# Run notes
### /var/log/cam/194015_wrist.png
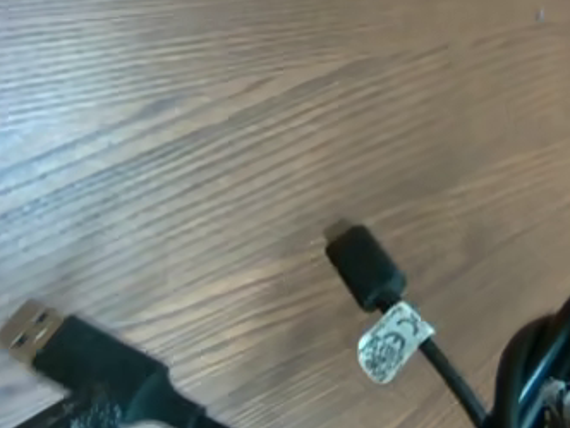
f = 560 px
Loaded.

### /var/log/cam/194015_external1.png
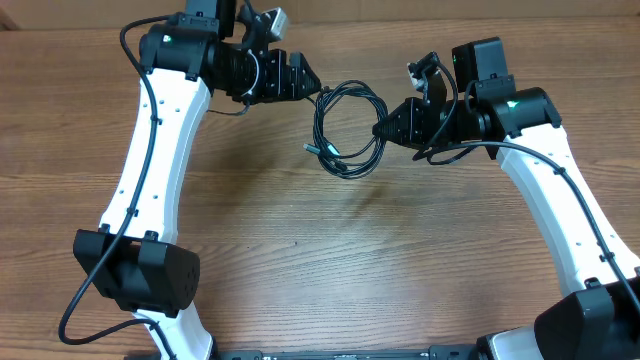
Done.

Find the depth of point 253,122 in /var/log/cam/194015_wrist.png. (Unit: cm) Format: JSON {"estimate_cm": 38.5}
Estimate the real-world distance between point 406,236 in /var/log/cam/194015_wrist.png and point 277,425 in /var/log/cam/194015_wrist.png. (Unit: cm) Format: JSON {"estimate_cm": 17.8}
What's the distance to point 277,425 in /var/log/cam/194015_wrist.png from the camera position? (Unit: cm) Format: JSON {"estimate_cm": 38.9}
